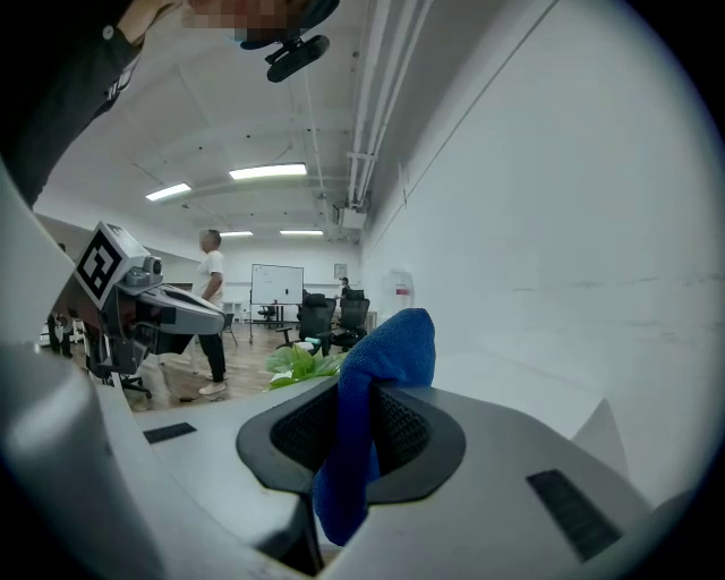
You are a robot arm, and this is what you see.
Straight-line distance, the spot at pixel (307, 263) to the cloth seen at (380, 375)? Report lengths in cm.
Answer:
approx. 516.8cm
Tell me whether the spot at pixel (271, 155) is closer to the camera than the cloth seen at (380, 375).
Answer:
no
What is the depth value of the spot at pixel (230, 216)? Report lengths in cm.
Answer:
approx. 418.2cm
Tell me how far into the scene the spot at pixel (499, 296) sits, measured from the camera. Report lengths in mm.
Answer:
approx. 679mm
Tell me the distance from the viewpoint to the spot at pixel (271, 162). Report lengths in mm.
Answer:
approx. 2597mm
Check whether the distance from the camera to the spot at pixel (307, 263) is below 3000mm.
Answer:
no
